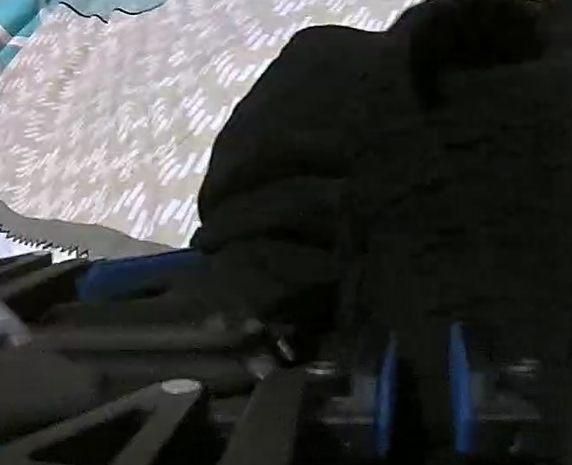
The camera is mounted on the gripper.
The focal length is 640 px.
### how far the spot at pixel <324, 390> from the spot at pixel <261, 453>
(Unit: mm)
about 25 millimeters

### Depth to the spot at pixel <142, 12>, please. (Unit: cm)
about 63.2 centimeters

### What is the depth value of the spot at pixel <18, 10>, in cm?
about 73.6 centimeters

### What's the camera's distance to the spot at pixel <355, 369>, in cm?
about 10.4 centimeters

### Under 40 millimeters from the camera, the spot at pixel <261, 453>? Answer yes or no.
no

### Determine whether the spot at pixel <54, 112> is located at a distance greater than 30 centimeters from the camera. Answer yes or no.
yes

